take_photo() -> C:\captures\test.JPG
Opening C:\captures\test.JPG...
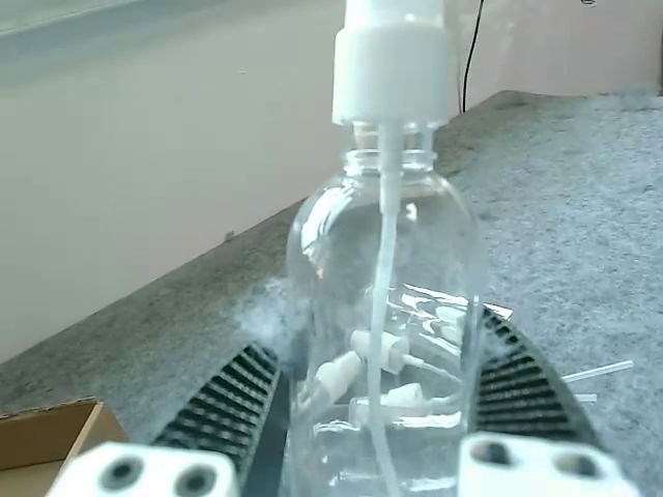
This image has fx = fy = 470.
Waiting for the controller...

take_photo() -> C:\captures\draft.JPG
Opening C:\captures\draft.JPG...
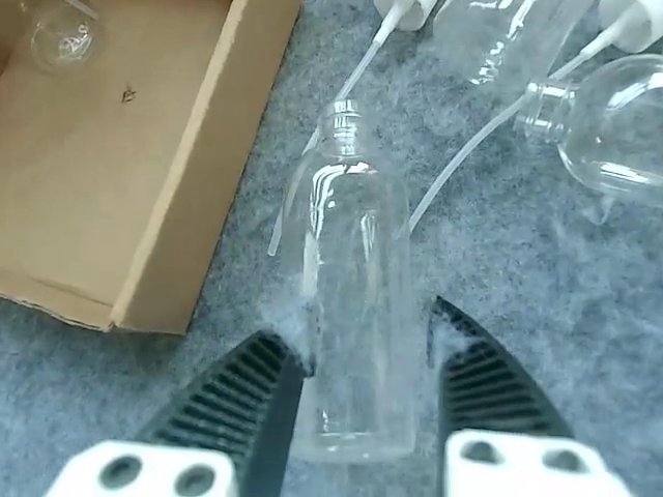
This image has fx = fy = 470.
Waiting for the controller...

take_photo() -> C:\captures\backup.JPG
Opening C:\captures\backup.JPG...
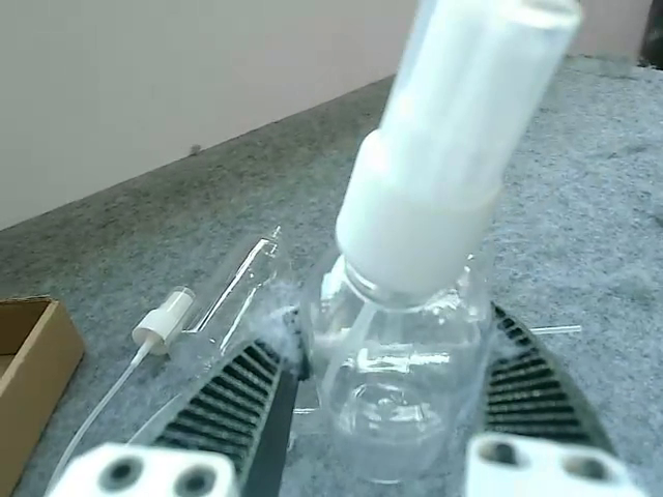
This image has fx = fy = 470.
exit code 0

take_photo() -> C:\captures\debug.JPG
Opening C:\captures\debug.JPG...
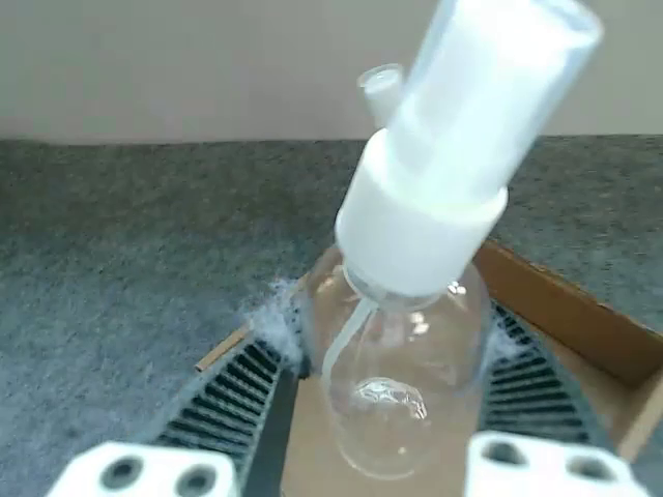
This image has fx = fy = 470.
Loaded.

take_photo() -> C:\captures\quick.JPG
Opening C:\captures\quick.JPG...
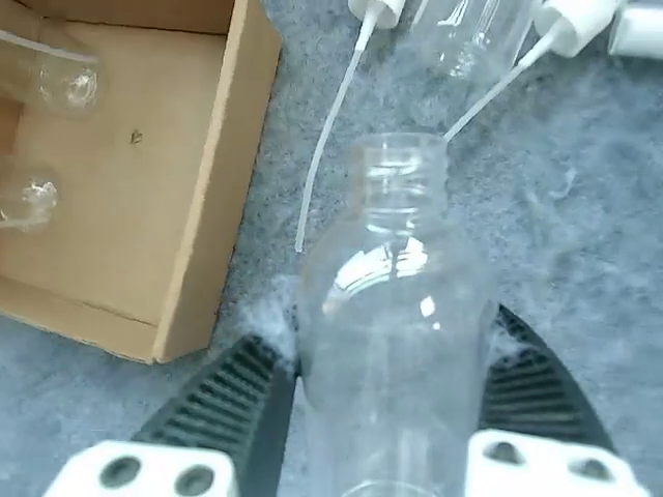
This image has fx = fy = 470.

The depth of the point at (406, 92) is 203 mm.
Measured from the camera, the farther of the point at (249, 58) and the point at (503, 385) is the point at (249, 58).
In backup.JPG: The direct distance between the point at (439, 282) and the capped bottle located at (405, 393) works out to 31 mm.
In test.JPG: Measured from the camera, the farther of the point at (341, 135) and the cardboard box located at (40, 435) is the point at (341, 135).
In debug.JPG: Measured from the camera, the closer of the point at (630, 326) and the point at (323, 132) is the point at (630, 326).
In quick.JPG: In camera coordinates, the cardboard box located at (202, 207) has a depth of 179 mm.
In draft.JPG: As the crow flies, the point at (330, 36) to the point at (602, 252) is 135 mm.
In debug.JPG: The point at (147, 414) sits 256 mm from the camera.
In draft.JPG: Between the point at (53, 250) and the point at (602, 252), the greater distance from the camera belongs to the point at (53, 250).
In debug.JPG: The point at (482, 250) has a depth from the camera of 250 mm.
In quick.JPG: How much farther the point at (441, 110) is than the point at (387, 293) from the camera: 100 mm.
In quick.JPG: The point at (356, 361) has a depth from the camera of 102 mm.
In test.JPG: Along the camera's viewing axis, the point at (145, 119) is 432 mm out.
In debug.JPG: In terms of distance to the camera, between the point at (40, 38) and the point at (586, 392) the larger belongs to the point at (40, 38).
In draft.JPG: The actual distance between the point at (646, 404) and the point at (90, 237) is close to 213 mm.
